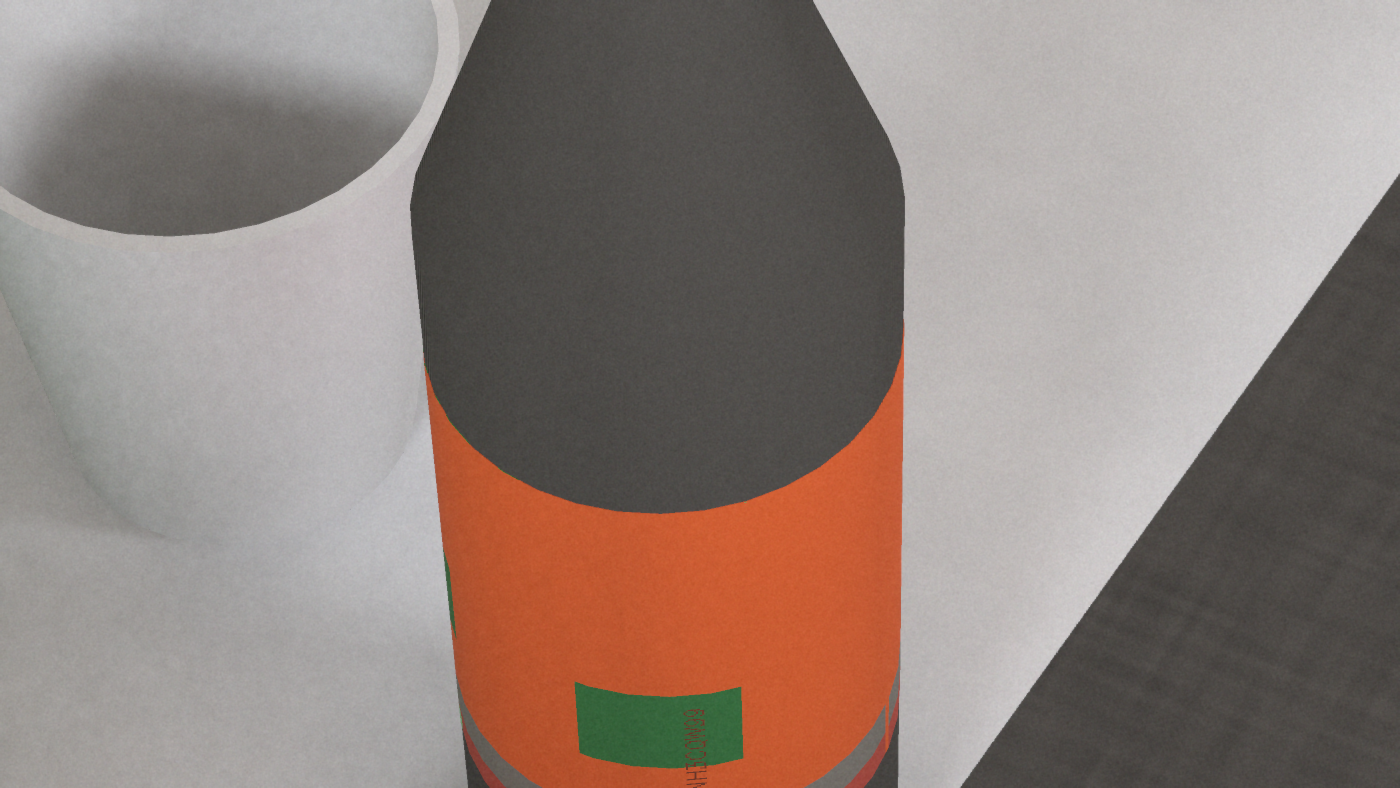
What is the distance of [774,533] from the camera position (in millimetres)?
599

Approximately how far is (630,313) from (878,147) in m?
0.04

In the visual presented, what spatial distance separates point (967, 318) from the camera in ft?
2.50

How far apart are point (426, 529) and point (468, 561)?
0.389 ft

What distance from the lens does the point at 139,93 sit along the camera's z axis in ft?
2.43

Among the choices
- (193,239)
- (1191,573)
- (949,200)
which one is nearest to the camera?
(193,239)

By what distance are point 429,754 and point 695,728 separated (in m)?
0.10

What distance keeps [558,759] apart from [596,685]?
0.02 meters

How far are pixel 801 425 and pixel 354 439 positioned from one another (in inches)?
6.02

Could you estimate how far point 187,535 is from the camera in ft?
2.42

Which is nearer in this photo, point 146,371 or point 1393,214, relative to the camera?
point 146,371

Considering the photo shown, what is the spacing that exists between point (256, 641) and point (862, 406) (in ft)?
0.52

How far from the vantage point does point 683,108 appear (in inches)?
21.88

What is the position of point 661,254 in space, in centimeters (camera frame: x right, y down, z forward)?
(-0.4, -1.6, 56.5)

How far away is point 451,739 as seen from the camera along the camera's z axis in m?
0.71

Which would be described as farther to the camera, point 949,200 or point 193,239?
point 949,200

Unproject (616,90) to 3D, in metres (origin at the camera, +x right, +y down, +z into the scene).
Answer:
(-0.009, -0.034, 0.554)

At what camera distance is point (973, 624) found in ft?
2.38

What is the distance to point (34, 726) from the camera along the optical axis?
71.6cm

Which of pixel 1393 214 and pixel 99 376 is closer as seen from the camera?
pixel 99 376

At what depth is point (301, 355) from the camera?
2.292 ft

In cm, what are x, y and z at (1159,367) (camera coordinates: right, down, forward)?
(7.1, -0.4, 75.6)

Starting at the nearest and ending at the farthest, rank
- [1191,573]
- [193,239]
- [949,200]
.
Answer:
[193,239] → [1191,573] → [949,200]
